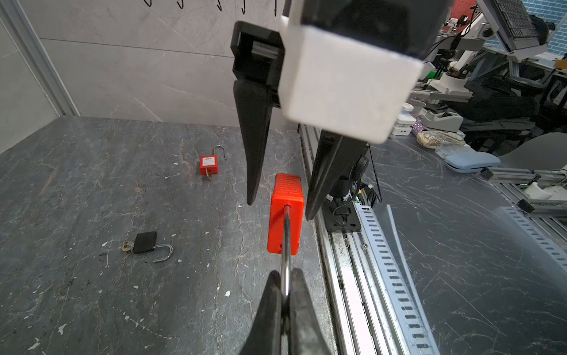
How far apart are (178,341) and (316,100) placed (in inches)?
13.29

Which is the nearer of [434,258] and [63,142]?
[434,258]

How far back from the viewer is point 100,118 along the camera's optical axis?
615mm

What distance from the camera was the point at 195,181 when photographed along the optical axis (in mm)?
474

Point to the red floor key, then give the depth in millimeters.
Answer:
[208,171], 485 millimeters

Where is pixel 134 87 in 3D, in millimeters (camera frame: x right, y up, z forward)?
(-455, 259, 626)

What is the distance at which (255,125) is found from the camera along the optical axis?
0.401ft

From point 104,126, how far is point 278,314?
0.748 metres

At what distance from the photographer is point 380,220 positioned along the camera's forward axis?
0.441m

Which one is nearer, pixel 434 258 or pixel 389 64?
pixel 389 64

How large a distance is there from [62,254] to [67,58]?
544 millimetres

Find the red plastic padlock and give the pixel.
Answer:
[294, 216]

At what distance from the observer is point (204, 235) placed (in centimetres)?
38.3

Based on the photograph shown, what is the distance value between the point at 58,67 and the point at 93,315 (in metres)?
0.669

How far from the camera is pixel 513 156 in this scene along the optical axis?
992 mm

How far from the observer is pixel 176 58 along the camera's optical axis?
583mm

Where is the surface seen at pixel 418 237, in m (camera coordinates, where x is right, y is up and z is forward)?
(0.272, -0.111, 0.417)

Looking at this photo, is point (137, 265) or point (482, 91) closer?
point (137, 265)

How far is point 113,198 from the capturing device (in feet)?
1.375
